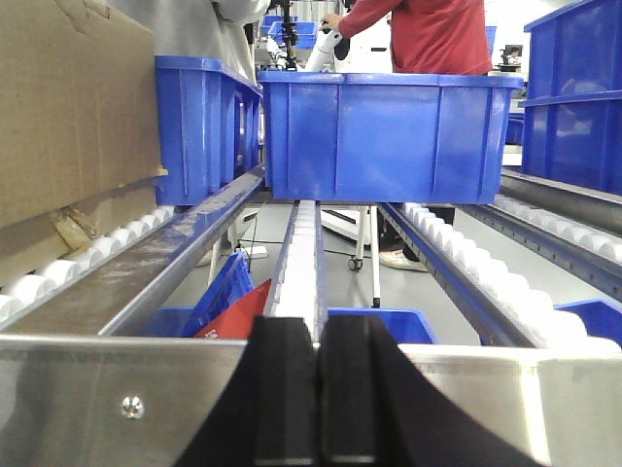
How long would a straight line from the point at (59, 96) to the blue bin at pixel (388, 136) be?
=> 17.0 inches
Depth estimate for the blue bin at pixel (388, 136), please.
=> 26.2 inches
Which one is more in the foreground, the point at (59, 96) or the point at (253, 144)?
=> The point at (59, 96)
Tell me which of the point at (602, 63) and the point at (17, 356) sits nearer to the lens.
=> The point at (17, 356)
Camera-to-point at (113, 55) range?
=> 17.0 inches
